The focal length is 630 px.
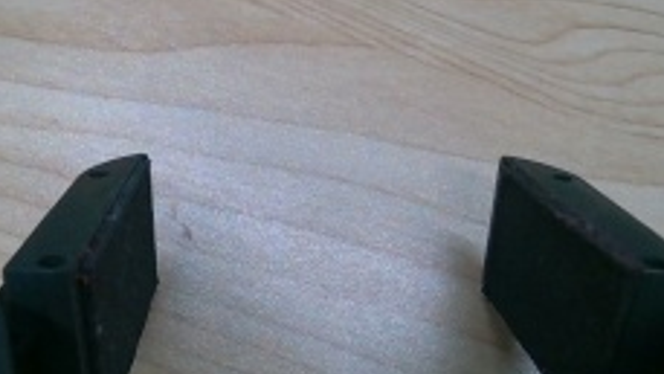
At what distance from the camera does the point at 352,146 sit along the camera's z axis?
12.2 centimetres

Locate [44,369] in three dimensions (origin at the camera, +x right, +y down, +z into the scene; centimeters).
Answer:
(-3.1, 2.0, 6.5)

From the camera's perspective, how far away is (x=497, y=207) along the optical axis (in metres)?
0.094

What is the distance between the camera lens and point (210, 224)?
0.366 ft

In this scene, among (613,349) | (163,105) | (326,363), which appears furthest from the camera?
(163,105)

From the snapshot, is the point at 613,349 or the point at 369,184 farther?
the point at 369,184

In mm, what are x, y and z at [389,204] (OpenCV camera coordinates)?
(10, 3, 117)

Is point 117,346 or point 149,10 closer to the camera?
point 117,346

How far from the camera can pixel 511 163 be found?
0.093 m

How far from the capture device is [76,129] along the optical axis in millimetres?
118

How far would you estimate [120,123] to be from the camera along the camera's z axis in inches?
4.72

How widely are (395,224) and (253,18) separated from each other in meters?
0.056

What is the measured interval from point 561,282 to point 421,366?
3.2 centimetres

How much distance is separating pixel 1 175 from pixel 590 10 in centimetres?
12.8

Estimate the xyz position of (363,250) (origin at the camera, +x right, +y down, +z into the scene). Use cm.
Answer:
(0.5, 1.1, 11.2)

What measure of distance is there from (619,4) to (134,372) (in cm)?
12.8

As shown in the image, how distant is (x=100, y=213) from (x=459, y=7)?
0.098 metres

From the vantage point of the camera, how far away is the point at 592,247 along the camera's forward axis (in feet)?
0.243

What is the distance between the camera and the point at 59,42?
128 mm

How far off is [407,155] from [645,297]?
0.195 ft

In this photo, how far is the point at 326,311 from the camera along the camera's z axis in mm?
106

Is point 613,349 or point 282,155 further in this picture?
point 282,155

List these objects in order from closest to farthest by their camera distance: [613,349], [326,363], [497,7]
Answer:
[613,349], [326,363], [497,7]
